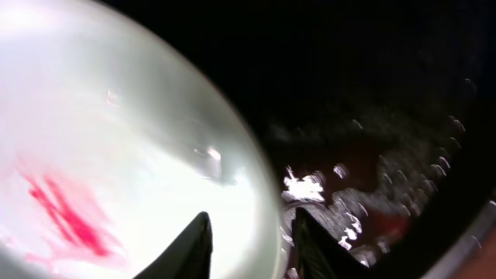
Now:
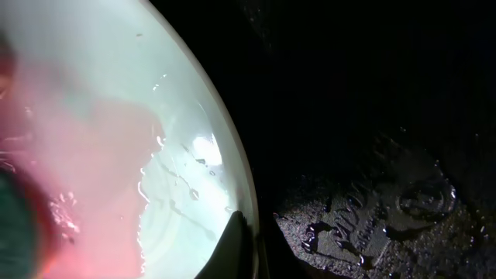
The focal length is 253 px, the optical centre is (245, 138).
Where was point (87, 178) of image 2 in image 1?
[67, 178]
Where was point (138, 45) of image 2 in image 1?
[63, 48]
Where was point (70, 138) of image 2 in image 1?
[41, 147]
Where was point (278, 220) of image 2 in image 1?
on the gripper
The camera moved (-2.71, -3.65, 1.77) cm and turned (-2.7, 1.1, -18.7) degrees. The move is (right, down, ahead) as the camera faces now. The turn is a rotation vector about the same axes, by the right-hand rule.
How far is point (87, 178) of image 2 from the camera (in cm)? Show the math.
Match in image 1: (67, 178)
Lens distortion: small
Corrected for the turn = (67, 178) rotated by (2.7, -1.1, 18.7) degrees = (58, 106)
Shift in y = 106 - 178 = -72 px
Pixels from centre = 106 - 138 = -32 px
Depth = (focal length * move down - pixels from centre * move ahead) / shift = (253 * (-3.65) - (-32) * 1.77) / (-72) = (-923.45 - (-56.64)) / (-72) = -866.81 / (-72) = 12.0 cm
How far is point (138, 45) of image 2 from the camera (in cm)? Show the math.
Match in image 1: (63, 48)
Lens distortion: small
Corrected for the turn = (63, 48) rotated by (2.7, -1.1, 18.7) degrees = (93, -24)
Shift in y = -24 - 45 = -69 px
Pixels from centre = -24 - 138 = -162 px
Depth = (focal length * move down - pixels from centre * move ahead) / shift = (253 * (-3.65) - (-162) * 1.77) / (-69) = (-923.45 - (-286.74)) / (-69) = -636.71 / (-69) = 9.2 cm
